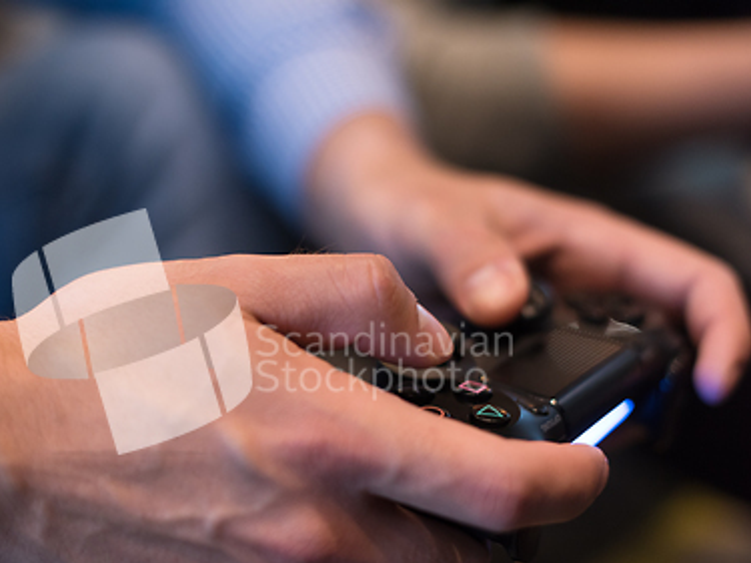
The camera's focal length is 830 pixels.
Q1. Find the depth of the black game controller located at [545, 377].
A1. Roughly 8.9in from the viewpoint.

